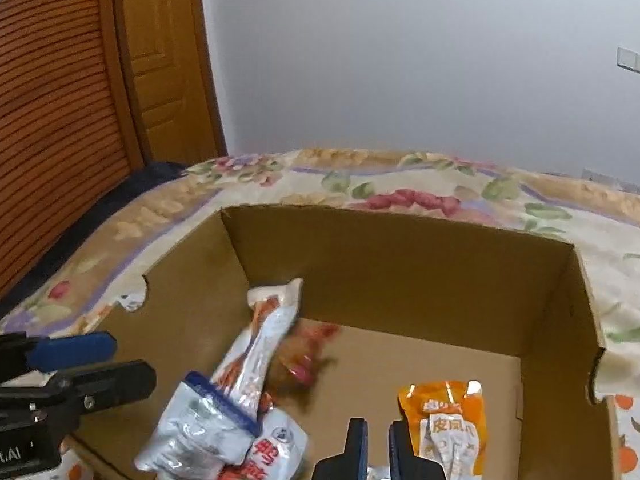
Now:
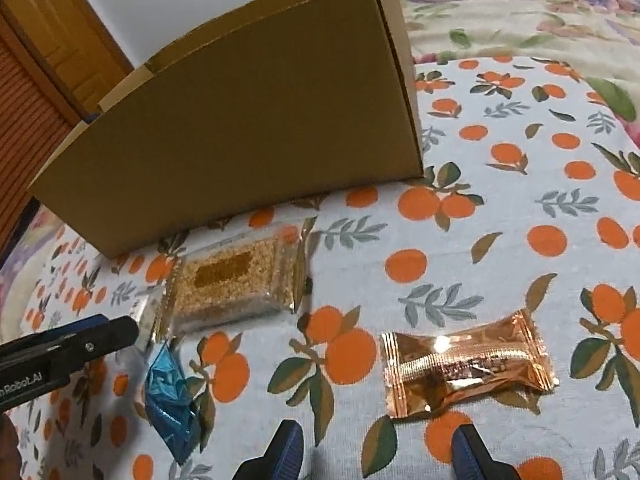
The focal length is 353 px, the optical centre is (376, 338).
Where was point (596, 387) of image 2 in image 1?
out of view
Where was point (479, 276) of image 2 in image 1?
out of view
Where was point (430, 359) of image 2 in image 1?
out of view
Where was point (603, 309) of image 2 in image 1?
out of view
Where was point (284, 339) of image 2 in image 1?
out of view
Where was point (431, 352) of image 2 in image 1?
out of view
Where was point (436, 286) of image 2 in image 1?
out of view
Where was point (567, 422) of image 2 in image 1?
out of view
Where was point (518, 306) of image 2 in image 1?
out of view
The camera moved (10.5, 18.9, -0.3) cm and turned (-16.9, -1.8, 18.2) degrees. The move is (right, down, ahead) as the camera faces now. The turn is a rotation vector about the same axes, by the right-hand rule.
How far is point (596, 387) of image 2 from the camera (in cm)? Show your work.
Match in image 1: out of view, so can't triangulate
Depth by eye ≈ 12.6 cm
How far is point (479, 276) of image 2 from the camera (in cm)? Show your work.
Match in image 1: out of view, so can't triangulate
Depth by eye ≈ 16.2 cm
